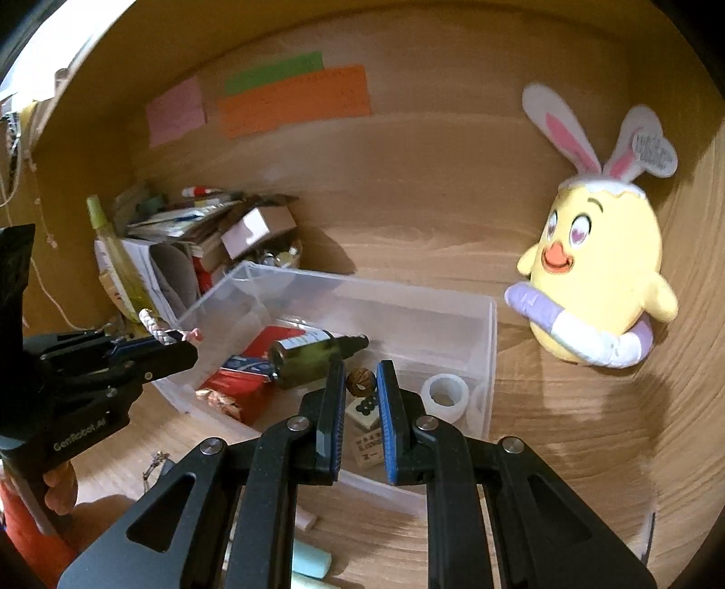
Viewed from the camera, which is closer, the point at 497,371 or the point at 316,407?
the point at 316,407

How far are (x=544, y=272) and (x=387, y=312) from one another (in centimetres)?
15.1

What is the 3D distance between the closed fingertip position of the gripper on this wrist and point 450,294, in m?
0.121

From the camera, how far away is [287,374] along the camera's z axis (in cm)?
20.8

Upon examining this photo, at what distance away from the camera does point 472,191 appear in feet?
0.923

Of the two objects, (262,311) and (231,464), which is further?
(262,311)

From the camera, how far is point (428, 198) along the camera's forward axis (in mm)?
302

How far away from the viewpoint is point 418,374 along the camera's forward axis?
0.800 ft

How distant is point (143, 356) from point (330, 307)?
180 millimetres

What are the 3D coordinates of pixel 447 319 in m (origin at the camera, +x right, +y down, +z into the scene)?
(0.077, 0.016, 0.232)

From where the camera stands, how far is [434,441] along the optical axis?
0.221 feet

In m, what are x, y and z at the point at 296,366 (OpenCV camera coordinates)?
(-0.048, 0.051, 0.211)

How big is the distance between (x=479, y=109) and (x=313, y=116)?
18.7cm

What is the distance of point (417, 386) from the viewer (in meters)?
0.233

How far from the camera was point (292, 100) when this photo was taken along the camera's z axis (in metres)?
0.265

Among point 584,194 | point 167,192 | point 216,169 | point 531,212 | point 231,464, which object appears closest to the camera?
point 231,464

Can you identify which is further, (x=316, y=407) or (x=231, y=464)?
(x=316, y=407)

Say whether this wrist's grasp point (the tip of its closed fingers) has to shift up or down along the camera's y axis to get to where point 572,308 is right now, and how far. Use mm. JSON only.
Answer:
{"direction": "up", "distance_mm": 30}

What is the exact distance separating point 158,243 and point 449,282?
14.57 inches

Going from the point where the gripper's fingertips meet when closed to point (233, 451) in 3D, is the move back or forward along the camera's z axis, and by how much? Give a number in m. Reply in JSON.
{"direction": "back", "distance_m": 0.063}

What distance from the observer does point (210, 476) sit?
50 mm

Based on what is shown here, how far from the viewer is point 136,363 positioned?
0.384 ft

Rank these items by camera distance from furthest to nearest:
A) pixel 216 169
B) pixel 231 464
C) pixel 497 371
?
pixel 216 169
pixel 497 371
pixel 231 464

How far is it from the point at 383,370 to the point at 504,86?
299 millimetres

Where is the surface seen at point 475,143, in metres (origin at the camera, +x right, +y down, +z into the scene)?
(0.126, -0.169, 0.246)

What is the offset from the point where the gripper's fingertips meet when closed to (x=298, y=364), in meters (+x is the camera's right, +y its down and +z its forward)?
(-0.047, 0.014, 0.084)

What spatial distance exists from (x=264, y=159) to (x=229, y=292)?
18.6 centimetres
